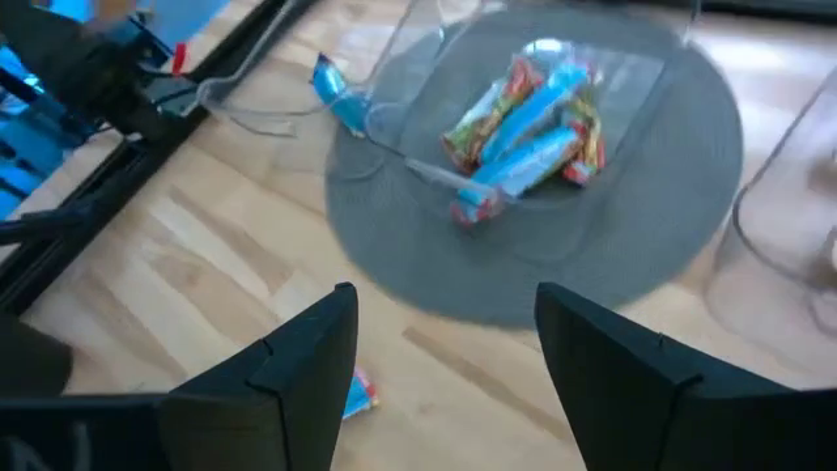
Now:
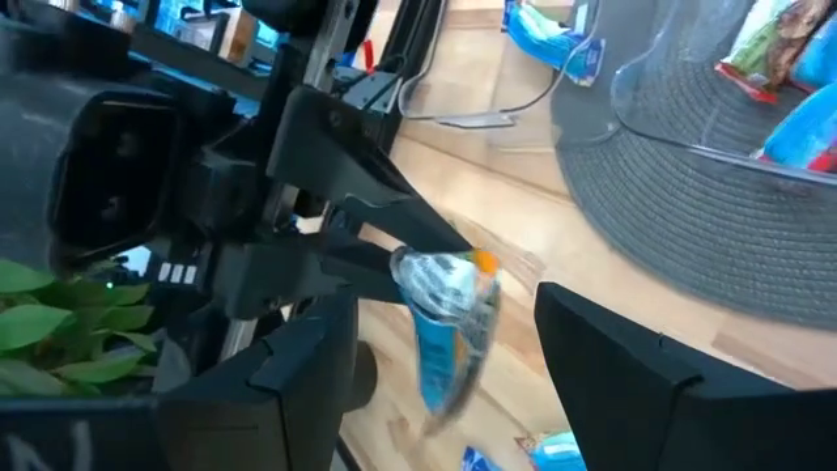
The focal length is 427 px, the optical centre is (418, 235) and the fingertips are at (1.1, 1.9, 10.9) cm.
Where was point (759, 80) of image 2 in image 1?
[460, 154]
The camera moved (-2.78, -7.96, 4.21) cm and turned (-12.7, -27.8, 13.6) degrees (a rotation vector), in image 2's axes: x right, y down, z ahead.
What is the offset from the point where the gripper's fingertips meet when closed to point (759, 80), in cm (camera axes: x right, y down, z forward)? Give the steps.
In image 1: (460, 154)
Lens distortion: small
With the camera's turn undone = (460, 154) rotated by (12.7, 27.8, -13.6) degrees = (671, -16)
Shift in y = -16 - 80 = -96 px
Pixels from centre = -16 - 235 = -251 px
Depth = (focal length * move down - pixels from centre * move ahead) / shift = (427 * (-7.96) - (-251) * 4.21) / (-96) = (-3398.92 - (-1056.71)) / (-96) = -2342.21 / (-96) = 24.4 cm
Right of the camera ≈ 19.8 cm
Down from the camera ≈ -9.0 cm
Offset = (right, down, depth) - fingertips = (19.8, -9.0, 24.4) - (1.1, 1.9, 10.9) = (18.7, -10.9, 13.5) cm
Would the fingertips close on that exact spot? no
